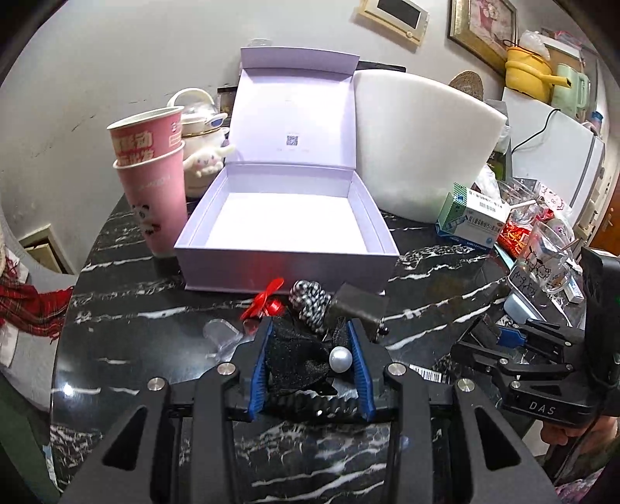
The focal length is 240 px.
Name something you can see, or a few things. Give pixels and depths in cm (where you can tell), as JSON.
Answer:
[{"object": "black-and-white checked scrunchie", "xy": [310, 306], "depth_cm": 20.8}, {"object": "glass mug", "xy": [542, 256]}, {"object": "white foam block", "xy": [422, 147], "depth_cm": 31.6}, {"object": "black marble table", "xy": [155, 337], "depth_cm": 18.8}, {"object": "pearl", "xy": [341, 360], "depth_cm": 9.1}, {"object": "plush teapot", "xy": [202, 132], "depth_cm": 30.1}]

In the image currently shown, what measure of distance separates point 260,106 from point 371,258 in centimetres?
33.9

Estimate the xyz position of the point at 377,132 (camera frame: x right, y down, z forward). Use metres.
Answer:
(0.117, -0.221, 0.351)

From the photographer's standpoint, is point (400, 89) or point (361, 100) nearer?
point (400, 89)

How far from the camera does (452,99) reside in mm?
241

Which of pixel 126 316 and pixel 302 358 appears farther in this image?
pixel 126 316

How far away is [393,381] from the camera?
0.072 m

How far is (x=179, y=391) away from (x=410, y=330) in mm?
223

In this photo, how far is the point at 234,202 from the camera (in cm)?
37.0

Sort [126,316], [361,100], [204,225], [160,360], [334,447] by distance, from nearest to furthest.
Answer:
[334,447] → [160,360] → [126,316] → [204,225] → [361,100]

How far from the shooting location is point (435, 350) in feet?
0.686

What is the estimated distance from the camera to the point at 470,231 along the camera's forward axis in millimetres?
339

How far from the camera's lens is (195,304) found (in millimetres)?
225

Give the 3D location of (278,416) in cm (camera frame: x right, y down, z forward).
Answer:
(-2.4, 12.0, 15.6)

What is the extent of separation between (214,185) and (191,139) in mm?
92

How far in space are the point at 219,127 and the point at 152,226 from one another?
0.209 metres

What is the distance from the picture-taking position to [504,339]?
153 mm

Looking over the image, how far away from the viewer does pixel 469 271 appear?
0.309m
